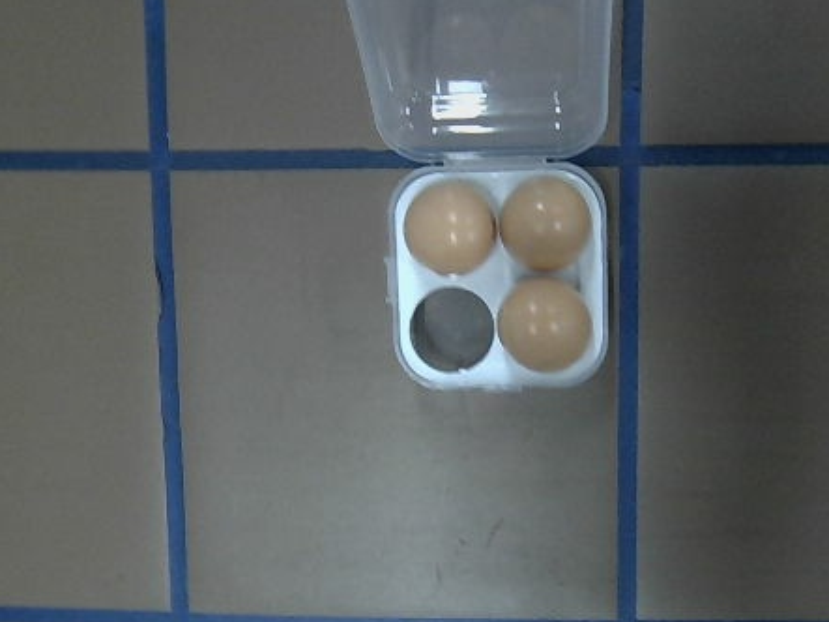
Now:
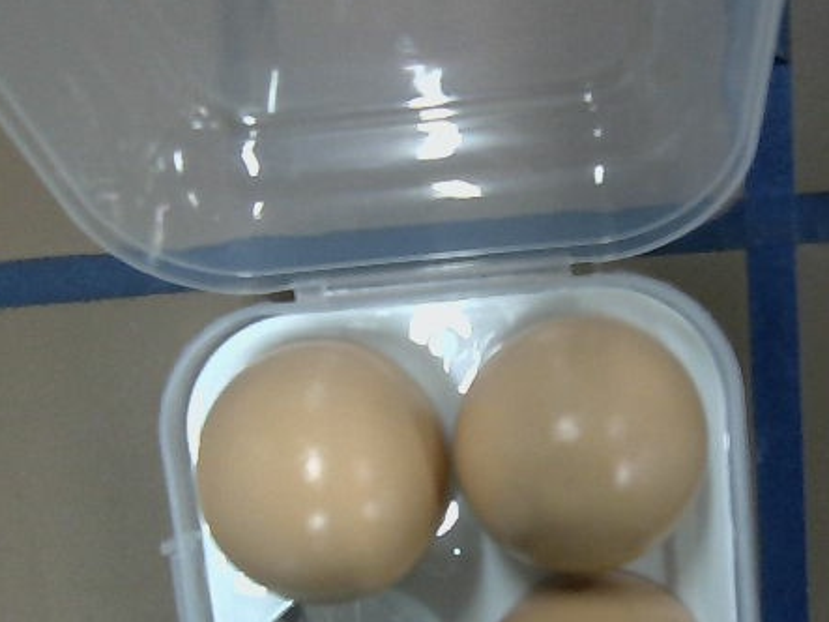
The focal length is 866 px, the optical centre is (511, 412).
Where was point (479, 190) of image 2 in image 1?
[512, 129]
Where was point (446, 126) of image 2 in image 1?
[500, 104]
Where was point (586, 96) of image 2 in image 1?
[554, 97]
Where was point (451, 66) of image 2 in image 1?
[501, 82]
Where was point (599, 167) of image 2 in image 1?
[557, 123]
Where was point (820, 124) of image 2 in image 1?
[652, 117]
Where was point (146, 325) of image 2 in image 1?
[362, 182]
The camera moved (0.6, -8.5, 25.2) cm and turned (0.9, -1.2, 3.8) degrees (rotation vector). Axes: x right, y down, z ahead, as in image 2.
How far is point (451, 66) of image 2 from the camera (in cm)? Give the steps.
Match in image 1: (501, 82)
Lens distortion: small
Without the rotation = (501, 82) rotated by (-0.9, 1.2, -3.8) degrees = (498, 98)
Parallax in x = 498 − 451 = 47 px
Pixels from centre = 498 − 511 = -13 px
Depth = (focal length × move right − pixels from centre × move ahead) ÷ parallax = (866 × 0.6 − (-13) × 25.2) ÷ 47 = (519.6 − (-327.6)) ÷ 47 = 847.2 ÷ 47 = 18.0 cm
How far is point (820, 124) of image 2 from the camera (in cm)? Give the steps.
Match in image 1: (652, 117)
Lens distortion: small
Without the rotation = (652, 117) rotated by (-0.9, 1.2, -3.8) degrees = (650, 122)
Parallax in x = 650 − 820 = -170 px
Pixels from centre = 650 − 511 = 139 px
Depth = (focal length × move right − pixels from centre × move ahead) ÷ parallax = (866 × 0.6 − 139 × 25.2) ÷ (-170) = (519.6 − 3502.8) ÷ (-170) = -2983.2 ÷ (-170) = 17.5 cm
